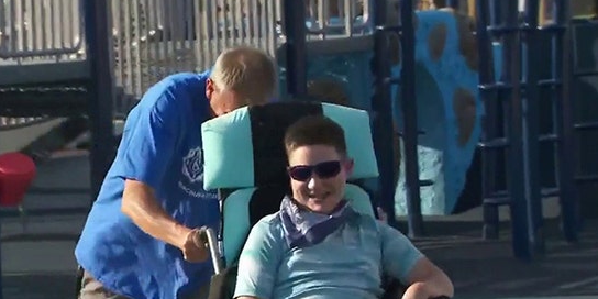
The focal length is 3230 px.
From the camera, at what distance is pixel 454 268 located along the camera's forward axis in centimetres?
1906

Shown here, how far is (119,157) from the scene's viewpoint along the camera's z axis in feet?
31.5

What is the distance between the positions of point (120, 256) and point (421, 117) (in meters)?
15.6

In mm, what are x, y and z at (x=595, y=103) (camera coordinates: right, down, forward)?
(2179, -336, 23796)

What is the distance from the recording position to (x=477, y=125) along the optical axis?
25141mm

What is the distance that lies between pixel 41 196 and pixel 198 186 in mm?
18667

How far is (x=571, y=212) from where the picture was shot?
21109 millimetres

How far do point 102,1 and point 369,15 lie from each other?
4.67 meters

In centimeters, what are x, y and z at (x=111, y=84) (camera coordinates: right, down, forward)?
(-102, -36, 1759)

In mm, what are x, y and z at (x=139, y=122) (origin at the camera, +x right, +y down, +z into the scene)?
(-469, -79, 9469)

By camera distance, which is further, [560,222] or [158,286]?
[560,222]

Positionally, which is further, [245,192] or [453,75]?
[453,75]

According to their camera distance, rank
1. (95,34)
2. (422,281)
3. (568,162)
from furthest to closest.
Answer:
(568,162)
(95,34)
(422,281)

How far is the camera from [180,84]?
9.53 meters

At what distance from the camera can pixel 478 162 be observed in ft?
83.3

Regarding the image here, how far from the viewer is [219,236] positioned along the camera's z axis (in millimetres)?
9554

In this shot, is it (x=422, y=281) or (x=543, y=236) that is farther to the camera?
(x=543, y=236)

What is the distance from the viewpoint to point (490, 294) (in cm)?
1728

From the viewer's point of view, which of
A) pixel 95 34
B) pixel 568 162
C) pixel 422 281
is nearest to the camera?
pixel 422 281

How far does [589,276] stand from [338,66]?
414cm

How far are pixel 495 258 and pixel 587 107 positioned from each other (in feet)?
13.8

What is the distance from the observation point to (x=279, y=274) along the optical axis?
9268mm

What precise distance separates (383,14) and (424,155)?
150 inches
